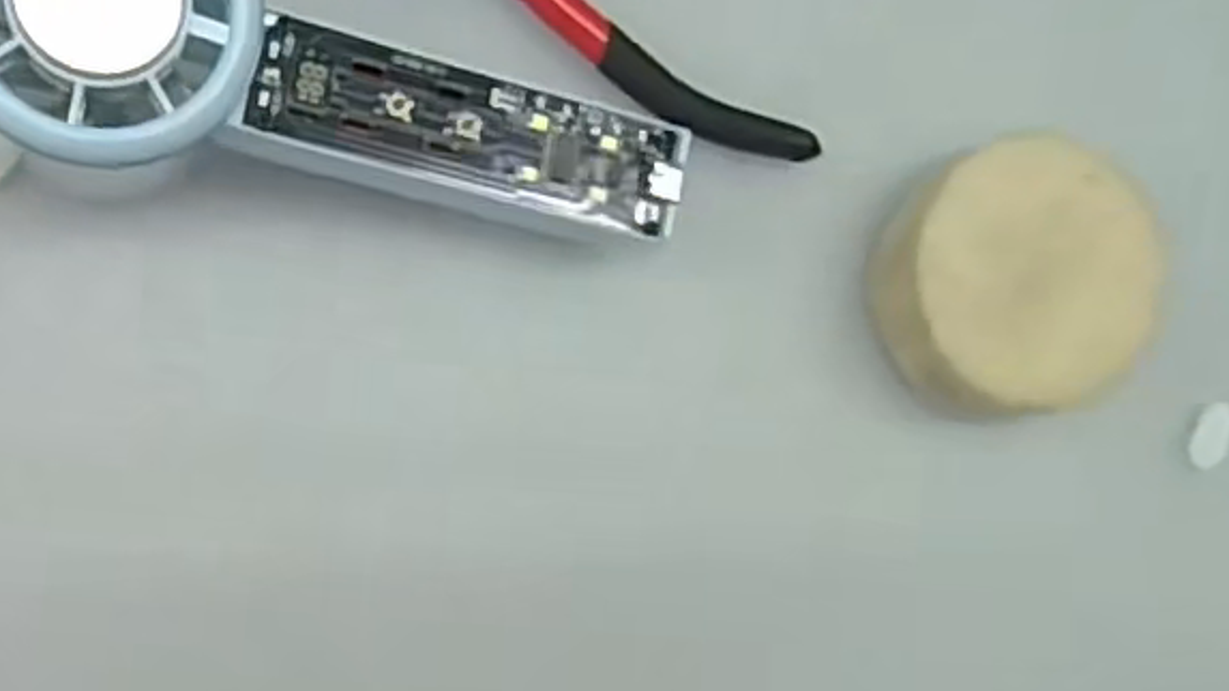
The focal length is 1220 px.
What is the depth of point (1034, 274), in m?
0.280
